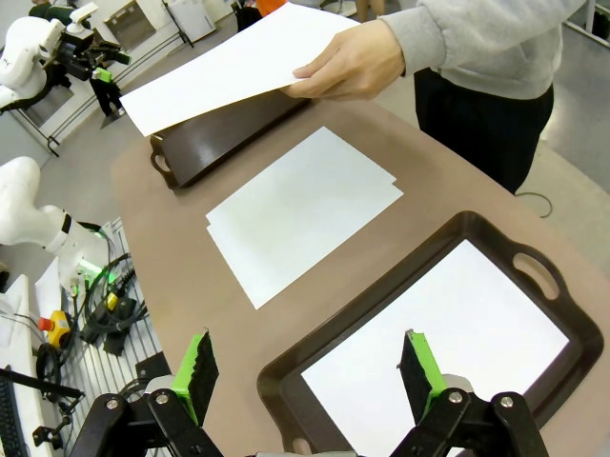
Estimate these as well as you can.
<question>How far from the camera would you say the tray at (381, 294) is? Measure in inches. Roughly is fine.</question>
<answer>18in</answer>
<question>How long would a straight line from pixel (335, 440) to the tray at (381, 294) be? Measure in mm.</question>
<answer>202mm</answer>
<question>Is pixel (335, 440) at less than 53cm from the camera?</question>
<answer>yes</answer>
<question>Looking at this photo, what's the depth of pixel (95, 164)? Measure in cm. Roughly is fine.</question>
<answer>285cm</answer>
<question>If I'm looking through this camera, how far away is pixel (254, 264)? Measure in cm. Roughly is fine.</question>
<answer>56cm</answer>
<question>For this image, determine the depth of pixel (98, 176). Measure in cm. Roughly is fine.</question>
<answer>269cm</answer>
